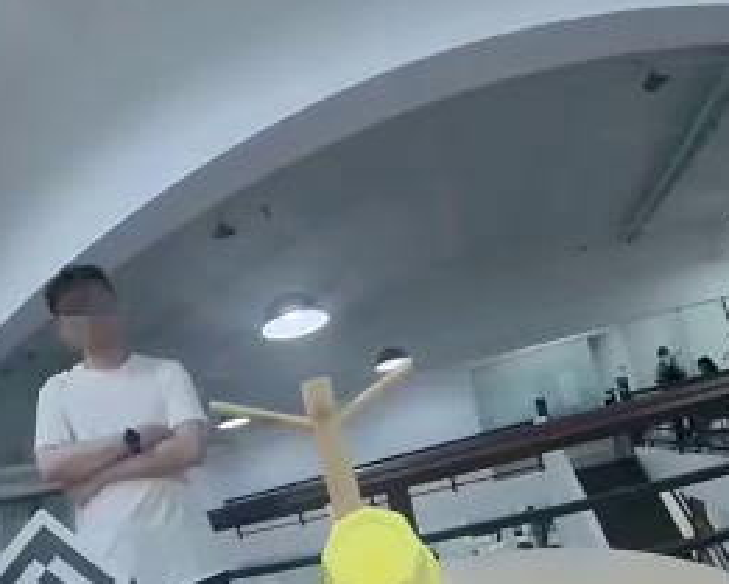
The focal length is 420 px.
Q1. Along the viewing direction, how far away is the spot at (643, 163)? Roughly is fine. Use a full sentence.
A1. The distance from the camera to the spot at (643, 163) is 439 centimetres.

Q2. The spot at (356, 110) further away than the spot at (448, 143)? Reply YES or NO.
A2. NO

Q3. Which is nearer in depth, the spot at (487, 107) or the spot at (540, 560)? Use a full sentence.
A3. Comparing the spot at (487, 107) and the spot at (540, 560), the smaller distance from the camera belongs to the spot at (540, 560).

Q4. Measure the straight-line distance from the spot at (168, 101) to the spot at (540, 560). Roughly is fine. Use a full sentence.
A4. The estimated distance from the spot at (540, 560) to the spot at (168, 101) is 201 centimetres.

